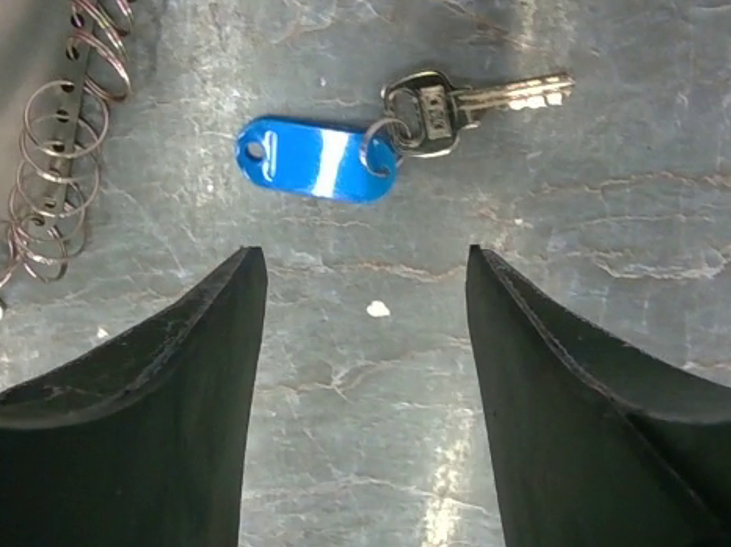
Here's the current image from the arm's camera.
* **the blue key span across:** 21 millimeters
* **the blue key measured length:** 48 millimeters
